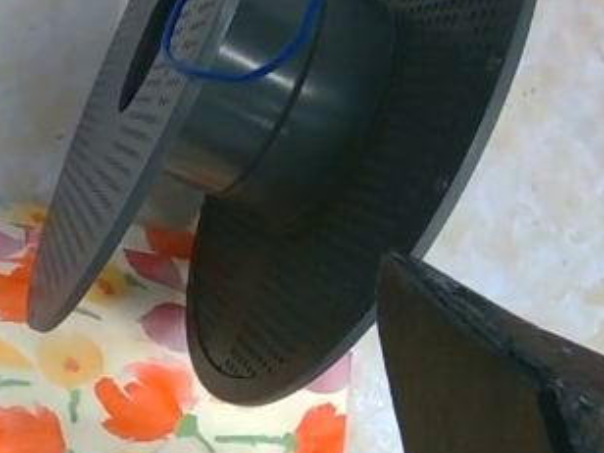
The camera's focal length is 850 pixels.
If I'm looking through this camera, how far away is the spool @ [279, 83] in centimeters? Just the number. 24.3
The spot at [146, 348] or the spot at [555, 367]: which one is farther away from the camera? spot at [146, 348]
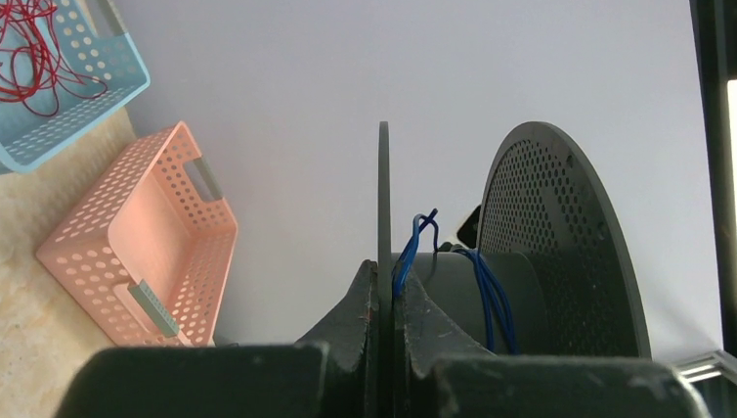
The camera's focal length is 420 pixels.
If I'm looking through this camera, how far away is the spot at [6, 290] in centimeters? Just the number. 38.6
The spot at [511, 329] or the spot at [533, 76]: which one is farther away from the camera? spot at [533, 76]
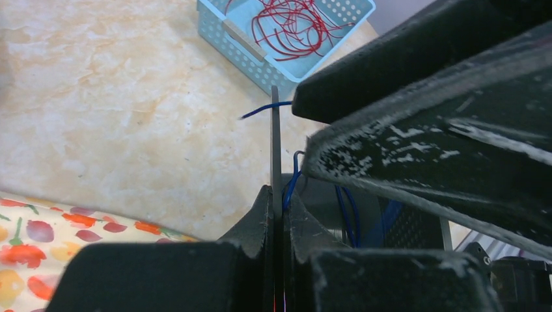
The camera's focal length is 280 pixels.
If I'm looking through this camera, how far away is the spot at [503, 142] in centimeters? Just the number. 6.5
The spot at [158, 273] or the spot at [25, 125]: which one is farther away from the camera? spot at [25, 125]
